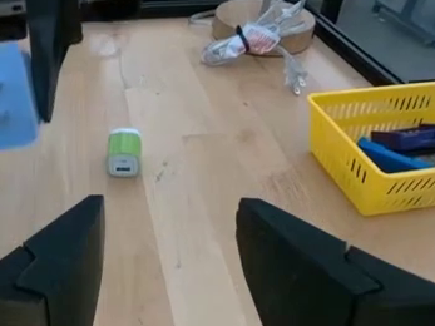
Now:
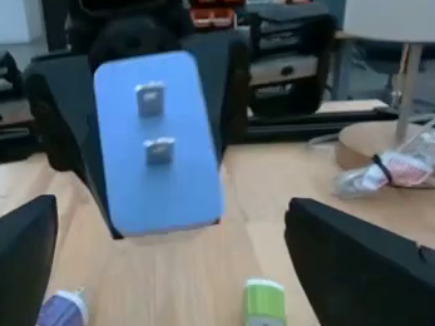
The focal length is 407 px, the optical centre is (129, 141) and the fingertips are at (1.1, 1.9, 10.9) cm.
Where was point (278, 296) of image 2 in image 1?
[137, 140]
